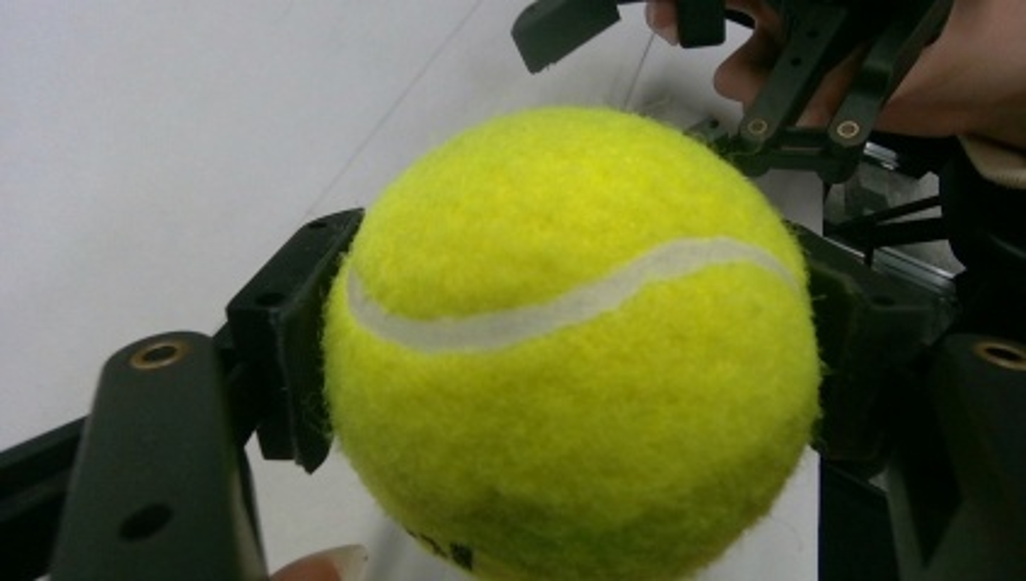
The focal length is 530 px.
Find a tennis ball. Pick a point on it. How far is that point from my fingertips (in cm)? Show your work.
Where the fingertips would meet: at (536, 267), depth ≈ 10.8 cm
Tennis ball: at (572, 364), depth ≈ 5.6 cm
Forward = object depth - fingertip depth = 5.6 - 10.8 = -5.2 cm
Right of the fingertips ≈ 0.2 cm
Down from the fingertips ≈ 1.3 cm
Total distance = sqrt(forward^2 + right^2 + down^2) = sqrt((-5.2)^2 + 0.2^2 + 1.3^2) = 5.4 cm
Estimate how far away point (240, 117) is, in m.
0.21
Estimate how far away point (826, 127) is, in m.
0.15
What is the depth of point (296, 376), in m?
0.08
